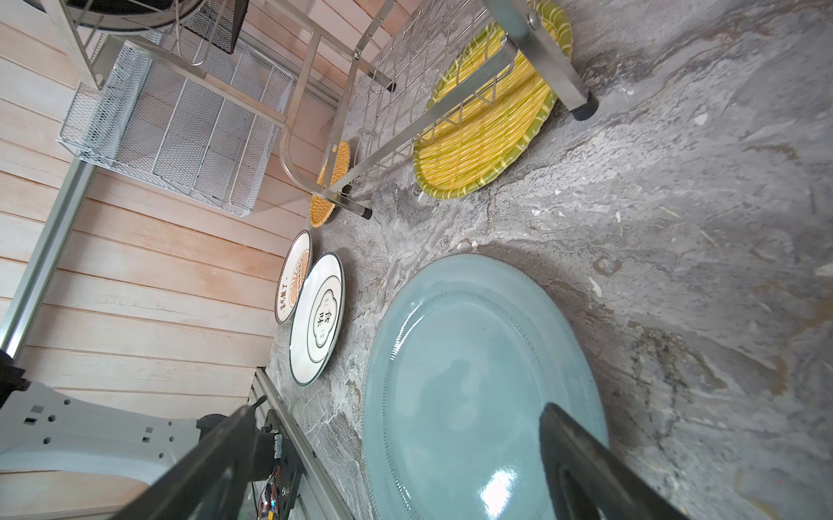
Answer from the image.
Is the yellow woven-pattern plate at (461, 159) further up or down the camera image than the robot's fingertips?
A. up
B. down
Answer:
A
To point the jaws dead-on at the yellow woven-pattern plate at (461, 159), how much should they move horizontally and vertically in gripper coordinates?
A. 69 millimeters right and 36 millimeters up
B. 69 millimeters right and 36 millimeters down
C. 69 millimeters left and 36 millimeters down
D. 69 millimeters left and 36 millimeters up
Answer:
A
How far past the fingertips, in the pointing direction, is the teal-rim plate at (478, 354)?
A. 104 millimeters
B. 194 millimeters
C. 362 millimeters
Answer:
A
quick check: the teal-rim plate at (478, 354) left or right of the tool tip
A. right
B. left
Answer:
A
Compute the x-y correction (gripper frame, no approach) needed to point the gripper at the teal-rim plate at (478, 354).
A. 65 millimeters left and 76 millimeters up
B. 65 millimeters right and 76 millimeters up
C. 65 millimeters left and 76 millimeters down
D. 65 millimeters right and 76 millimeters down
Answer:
D
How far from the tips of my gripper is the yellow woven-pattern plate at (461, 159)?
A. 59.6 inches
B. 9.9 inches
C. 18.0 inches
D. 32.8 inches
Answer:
B
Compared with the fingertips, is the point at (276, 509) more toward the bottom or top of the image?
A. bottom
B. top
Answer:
A
